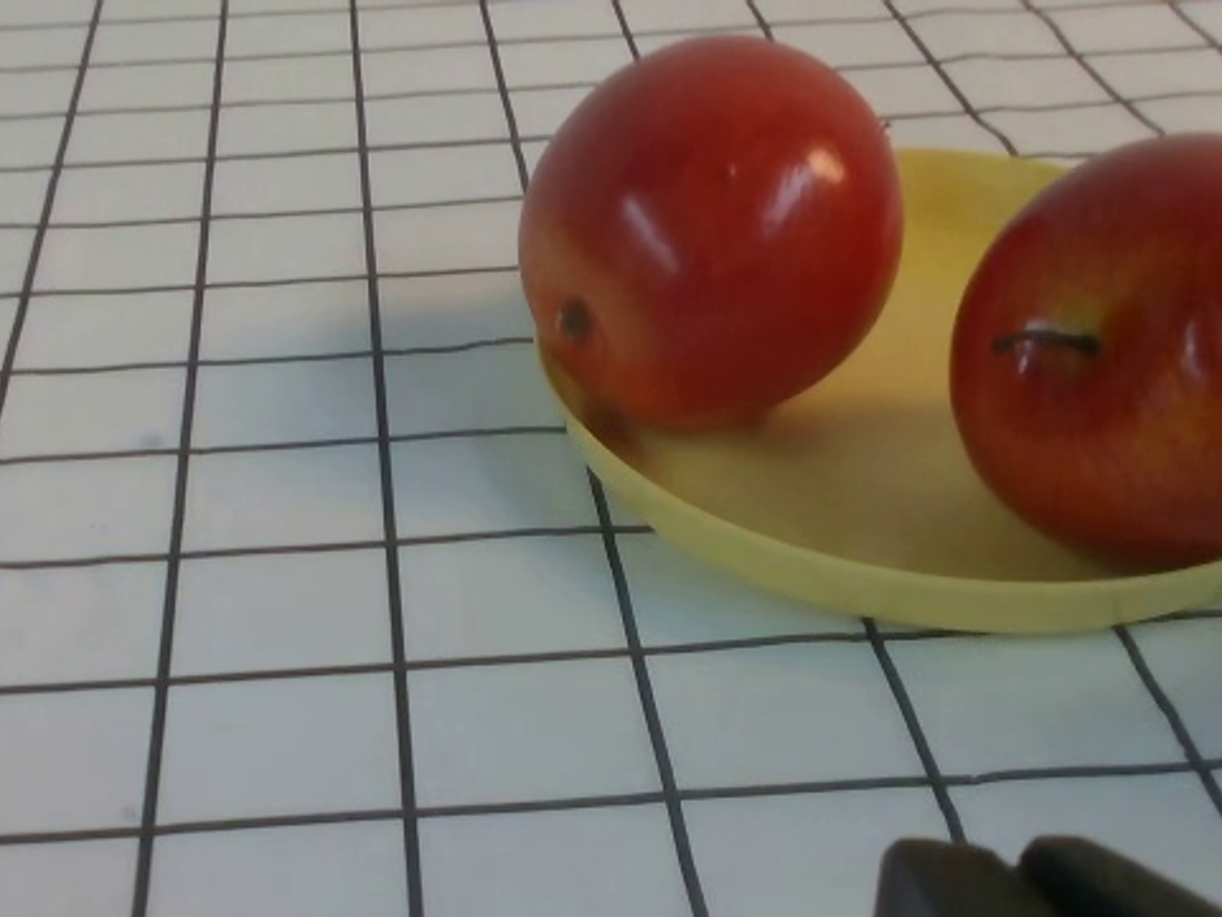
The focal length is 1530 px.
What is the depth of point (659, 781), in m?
0.283
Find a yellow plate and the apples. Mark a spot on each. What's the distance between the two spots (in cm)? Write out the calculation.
Yellow plate: pixel (821, 496), depth ~ 33.9 cm
Apples: pixel (712, 224), depth ~ 30.7 cm
Difference in the image plane ~ 6.0 cm
Depth difference = 33.9 - 30.7 = 3.2 cm
Total distance = sqrt(difference in the image plane**2 + depth difference**2) = sqrt(6.0**2 + 3.2**2) = 6.8 cm
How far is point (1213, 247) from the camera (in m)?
0.263
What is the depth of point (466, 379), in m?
0.386
